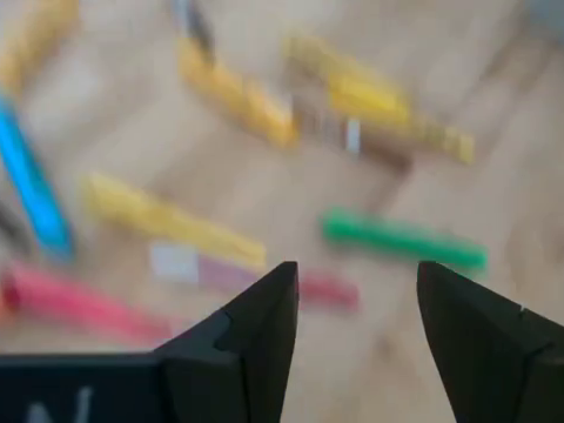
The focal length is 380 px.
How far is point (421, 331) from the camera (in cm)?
26.5
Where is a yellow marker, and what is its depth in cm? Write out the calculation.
Pixel: (120, 203)
Edge pixels: (84, 189), (264, 261)
Size in the image = √((264 − 84)² + (261 − 189)²) = 194 px
Physical size ≈ 14.2 cm
Depth = focal length × physical size / size in the image = 380 × 14.2 / 194 = 27.8 cm
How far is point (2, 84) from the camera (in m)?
0.304
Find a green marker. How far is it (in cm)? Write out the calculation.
Pixel: (389, 236)
Edge pixels: (322, 222), (485, 257)
Size in the image = √((485 − 322)² + (257 − 222)²) = 167 px
Physical size ≈ 13.1 cm
Depth = focal length × physical size / size in the image = 380 × 13.1 / 167 = 29.8 cm
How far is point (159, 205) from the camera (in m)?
0.278
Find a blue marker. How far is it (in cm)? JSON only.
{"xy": [49, 225], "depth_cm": 24.6}
